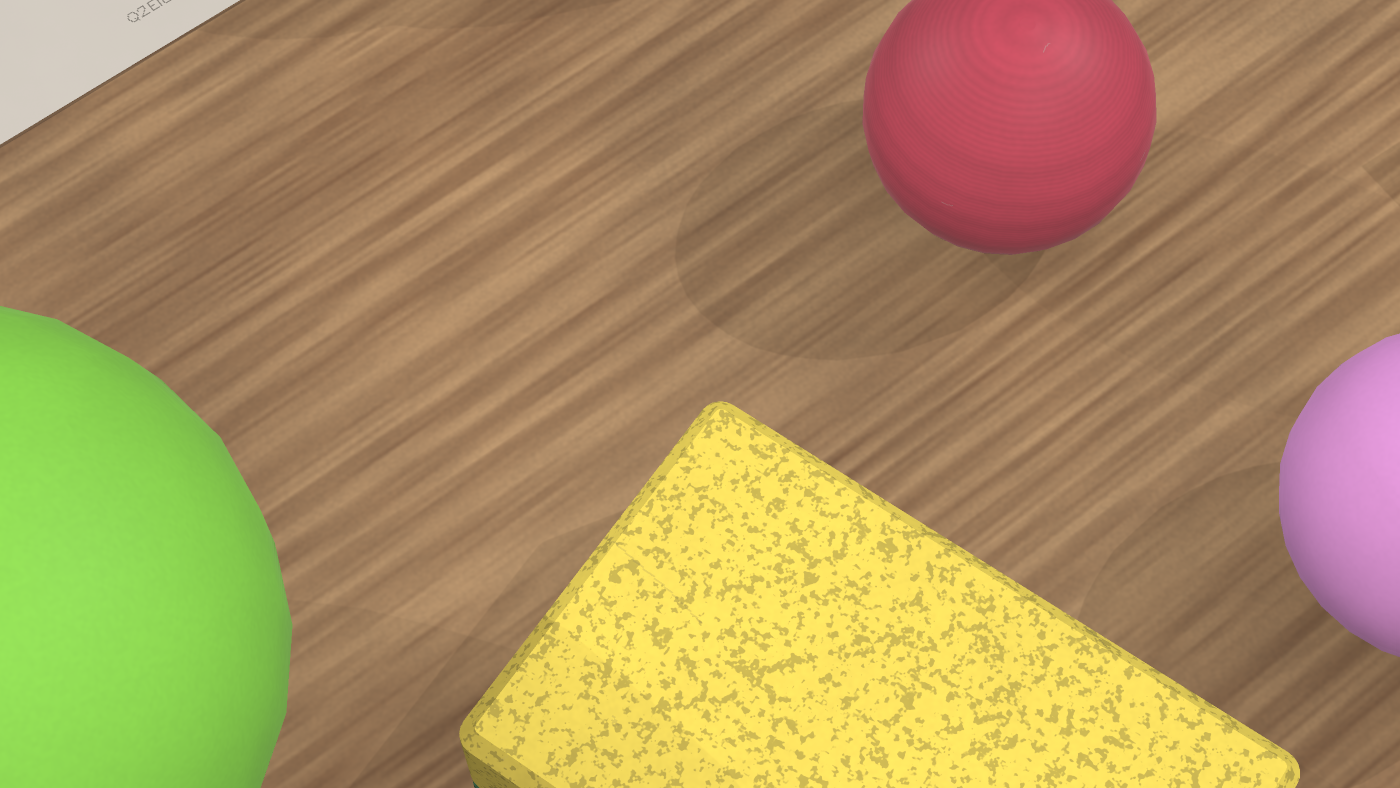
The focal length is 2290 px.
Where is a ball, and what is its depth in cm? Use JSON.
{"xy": [1009, 118], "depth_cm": 29.4}
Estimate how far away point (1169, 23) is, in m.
0.344
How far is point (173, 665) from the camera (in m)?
0.237
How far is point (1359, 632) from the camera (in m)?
0.284
